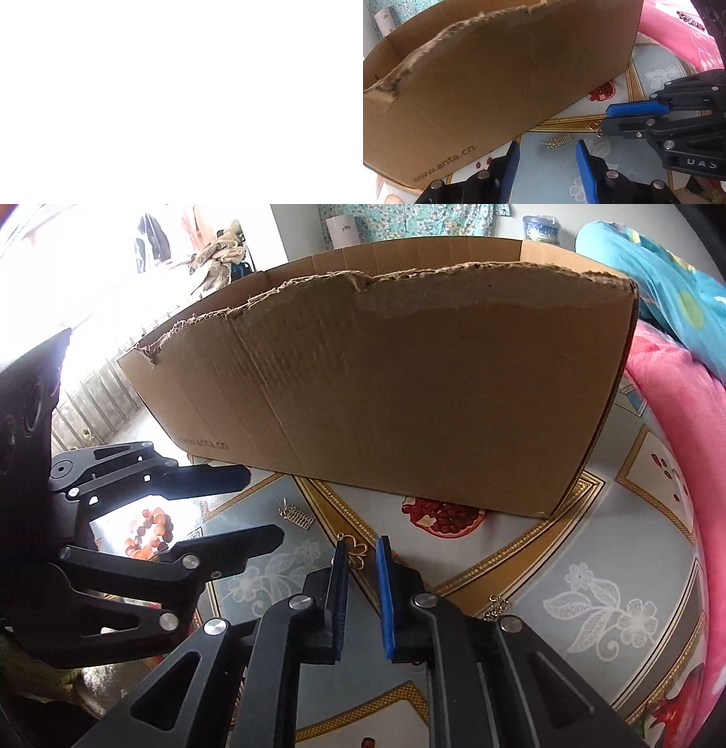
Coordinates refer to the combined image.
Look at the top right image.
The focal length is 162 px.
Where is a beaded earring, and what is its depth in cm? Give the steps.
Pixel: (557, 142)
Endpoints: (547, 146), (571, 136)
Apparent size = sqrt((571 - 547)**2 + (146 - 136)**2) = 26 px
Actual size ~ 2.3 cm
Distance = focal length * actual size / apparent size = 162 * 2.3 / 26 = 14.3 cm
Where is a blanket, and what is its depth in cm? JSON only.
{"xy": [676, 30], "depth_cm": 22.9}
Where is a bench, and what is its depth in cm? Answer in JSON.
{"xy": [552, 174], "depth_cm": 12.4}
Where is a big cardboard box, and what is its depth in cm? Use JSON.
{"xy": [499, 64], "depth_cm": 8.6}
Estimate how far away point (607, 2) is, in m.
0.098
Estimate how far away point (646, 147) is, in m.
0.130
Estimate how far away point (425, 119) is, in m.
0.076
